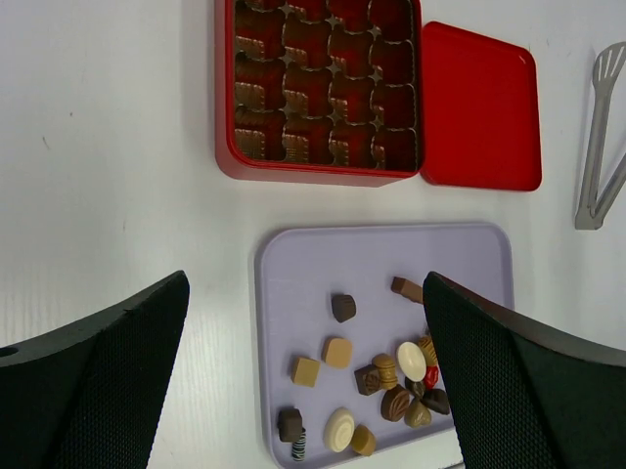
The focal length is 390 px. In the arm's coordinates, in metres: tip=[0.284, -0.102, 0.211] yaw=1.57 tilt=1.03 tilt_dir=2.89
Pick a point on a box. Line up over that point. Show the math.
Box: pixel (313, 174)
Going straight down, the gripper lands at: (218, 279)
Error right in the picture ~ 0.069 m
Error up in the picture ~ 0.088 m
Picture right, in the arm's axes = (cos(yaw), sin(yaw)) = (cos(1.57), sin(1.57)) = (0.001, 1.000)
Picture up, in the arm's axes = (-sin(yaw), cos(yaw)) = (-1.000, 0.001)
Move = error right * picture right + error up * picture up = 0.069 * (0.001, 1.000) + 0.088 * (-1.000, 0.001) = (-0.088, 0.069) m
Target = tip + move = (0.284, -0.102) + (-0.088, 0.069) = (0.196, -0.033) m
Length of the move = sqrt((-0.088)**2 + 0.069**2) = 0.112 m
Lined up already (within 0.02 m)? 0.112 >= 0.02, so no
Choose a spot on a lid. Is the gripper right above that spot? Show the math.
Lid: pixel (479, 107)
Going straight down, the gripper lands at: (218, 279)
Error right in the picture ~ 0.303 m
Error up in the picture ~ 0.204 m
Picture right, in the arm's axes = (cos(yaw), sin(yaw)) = (cos(1.57), sin(1.57)) = (0.001, 1.000)
Picture up, in the arm's axes = (-sin(yaw), cos(yaw)) = (-1.000, 0.001)
Move = error right * picture right + error up * picture up = 0.303 * (0.001, 1.000) + 0.204 * (-1.000, 0.001) = (-0.204, 0.303) m
Target = tip + move = (0.284, -0.102) + (-0.204, 0.303) = (0.080, 0.201) m
Length of the move = sqrt((-0.204)**2 + 0.303**2) = 0.365 m
Lined up (within 0.02 m)? 0.365 >= 0.02, so no
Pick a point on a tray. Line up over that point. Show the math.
Tray: pixel (391, 254)
Going straight down, the gripper lands at: (218, 279)
Error right in the picture ~ 0.176 m
Error up in the picture ~ 0.025 m
Picture right, in the arm's axes = (cos(yaw), sin(yaw)) = (cos(1.57), sin(1.57)) = (0.001, 1.000)
Picture up, in the arm's axes = (-sin(yaw), cos(yaw)) = (-1.000, 0.001)
Move = error right * picture right + error up * picture up = 0.176 * (0.001, 1.000) + 0.025 * (-1.000, 0.001) = (-0.025, 0.176) m
Target = tip + move = (0.284, -0.102) + (-0.025, 0.176) = (0.259, 0.074) m
Length of the move = sqrt((-0.025)**2 + 0.176**2) = 0.178 m
Lined up already (within 0.02 m)? 0.178 >= 0.02, so no
